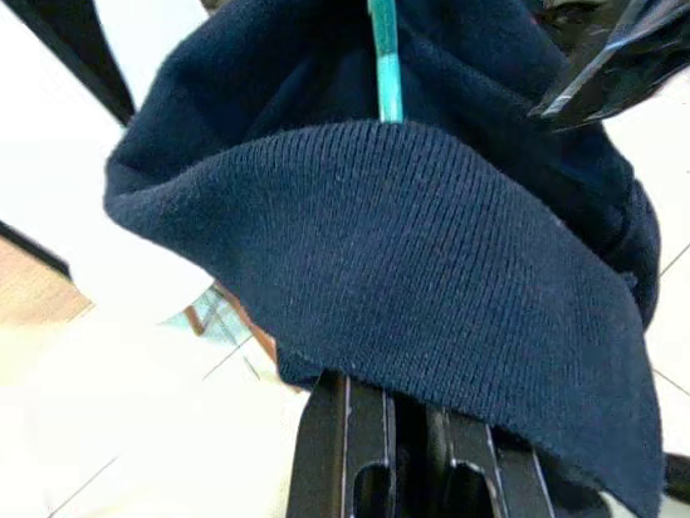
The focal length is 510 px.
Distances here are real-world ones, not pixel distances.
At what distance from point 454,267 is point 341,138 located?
0.027m

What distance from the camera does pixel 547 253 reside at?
0.262 feet

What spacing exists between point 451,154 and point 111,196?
73 mm

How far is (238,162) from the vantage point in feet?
0.290

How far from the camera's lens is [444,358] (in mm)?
71

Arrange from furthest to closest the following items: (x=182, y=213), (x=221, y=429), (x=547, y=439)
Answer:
(x=221, y=429) → (x=182, y=213) → (x=547, y=439)

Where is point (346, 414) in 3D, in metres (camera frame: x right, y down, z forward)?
(0.000, 0.021, 0.071)

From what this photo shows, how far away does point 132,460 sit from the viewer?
3.595ft

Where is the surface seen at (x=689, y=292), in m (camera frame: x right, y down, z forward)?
(0.605, 0.059, 0.869)

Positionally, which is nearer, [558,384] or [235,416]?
[558,384]

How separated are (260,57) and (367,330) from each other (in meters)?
0.065

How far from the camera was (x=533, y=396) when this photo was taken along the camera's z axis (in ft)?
0.233

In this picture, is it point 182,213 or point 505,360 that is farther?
point 182,213

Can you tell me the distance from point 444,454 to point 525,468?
0.037ft

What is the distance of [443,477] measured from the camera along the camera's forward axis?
0.067 meters

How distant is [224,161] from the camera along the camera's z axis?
9.0 centimetres

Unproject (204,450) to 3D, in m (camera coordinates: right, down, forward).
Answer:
(-0.281, 0.383, 1.037)

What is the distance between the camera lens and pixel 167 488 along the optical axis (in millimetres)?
1031

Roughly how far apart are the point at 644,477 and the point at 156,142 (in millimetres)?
116

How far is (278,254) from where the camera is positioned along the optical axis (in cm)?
8.6

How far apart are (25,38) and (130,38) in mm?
215

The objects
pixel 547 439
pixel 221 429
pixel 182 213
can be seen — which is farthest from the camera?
pixel 221 429

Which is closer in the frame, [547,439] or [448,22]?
[547,439]
